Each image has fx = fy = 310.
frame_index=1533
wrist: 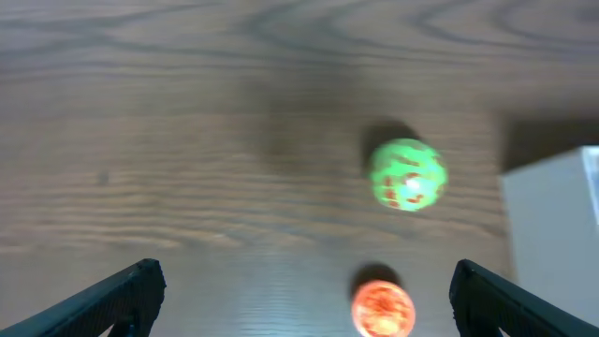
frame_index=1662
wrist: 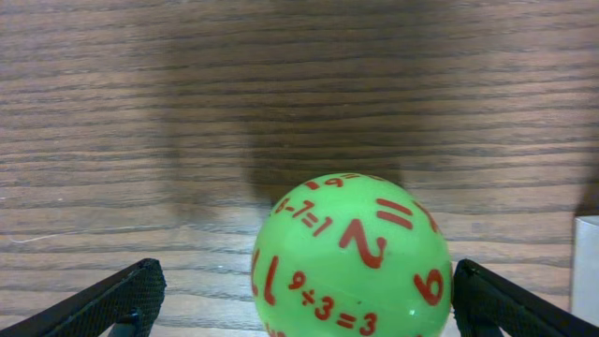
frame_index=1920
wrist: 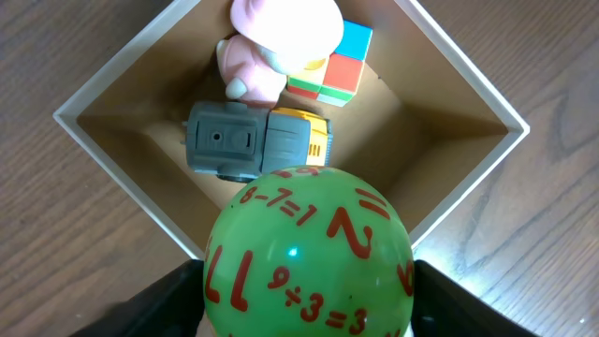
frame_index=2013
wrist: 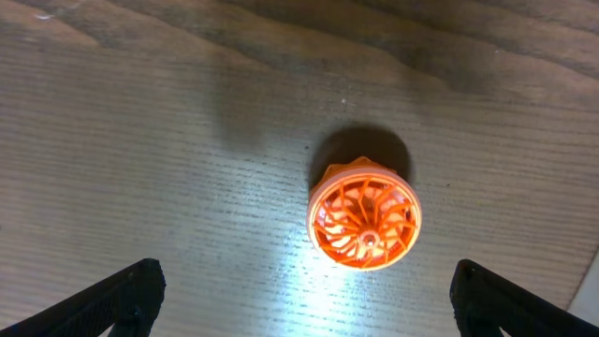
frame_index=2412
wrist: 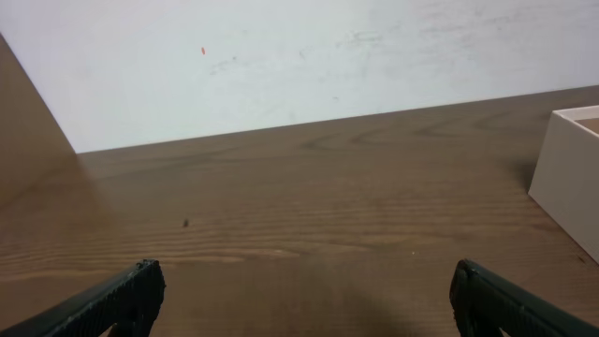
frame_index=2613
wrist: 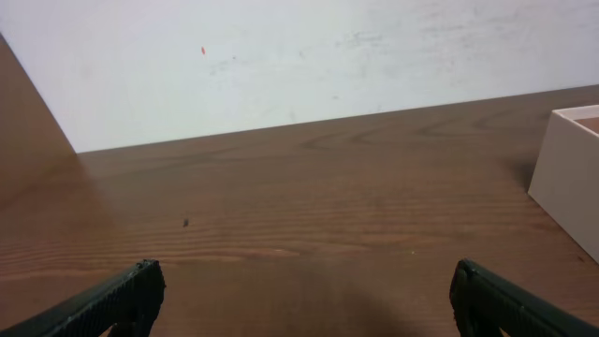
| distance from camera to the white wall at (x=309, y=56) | 546 millimeters. |
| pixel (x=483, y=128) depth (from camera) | 494 millimeters. |
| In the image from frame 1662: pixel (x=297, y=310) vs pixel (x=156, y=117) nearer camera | Pixel (x=297, y=310). |
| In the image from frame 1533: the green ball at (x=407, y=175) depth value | 251 millimeters. |
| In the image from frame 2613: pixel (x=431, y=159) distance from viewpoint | 442 millimeters. |
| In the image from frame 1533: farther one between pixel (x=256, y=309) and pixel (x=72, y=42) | Pixel (x=72, y=42). |
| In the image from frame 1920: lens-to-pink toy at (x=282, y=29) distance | 169 millimeters. |
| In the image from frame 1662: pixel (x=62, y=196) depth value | 137 millimeters. |
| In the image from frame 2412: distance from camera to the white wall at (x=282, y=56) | 546 millimeters. |
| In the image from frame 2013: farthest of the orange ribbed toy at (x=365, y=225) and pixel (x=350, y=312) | Pixel (x=350, y=312). |
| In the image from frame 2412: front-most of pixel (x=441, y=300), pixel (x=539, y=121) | Pixel (x=441, y=300). |
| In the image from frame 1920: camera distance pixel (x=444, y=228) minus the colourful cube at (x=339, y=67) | 63 millimeters. |
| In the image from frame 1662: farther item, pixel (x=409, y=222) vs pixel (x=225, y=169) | Pixel (x=225, y=169). |
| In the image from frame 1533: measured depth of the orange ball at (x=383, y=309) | 266 millimeters. |
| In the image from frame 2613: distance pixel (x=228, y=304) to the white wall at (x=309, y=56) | 429 millimeters. |
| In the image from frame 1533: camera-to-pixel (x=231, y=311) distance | 292 millimeters. |
